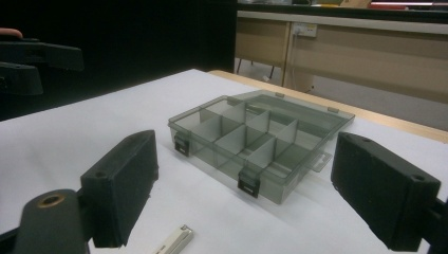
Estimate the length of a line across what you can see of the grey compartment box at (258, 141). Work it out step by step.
Real size ~ 22.7 cm
Edge pixels: (176, 116), (325, 162)
Size in the image = sqrt((325 - 176)**2 + (162 - 116)**2) = 156 px
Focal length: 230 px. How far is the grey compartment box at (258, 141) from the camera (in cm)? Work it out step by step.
Distance = focal length * real size / size in the image = 230 * 22.7 / 156 = 33.5 cm
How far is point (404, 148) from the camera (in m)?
0.351
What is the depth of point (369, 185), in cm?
7.6
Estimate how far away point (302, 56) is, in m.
1.675
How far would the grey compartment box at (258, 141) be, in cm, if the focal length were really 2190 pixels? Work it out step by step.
Distance = focal length * real size / size in the image = 2190 * 22.7 / 156 = 318.7 cm
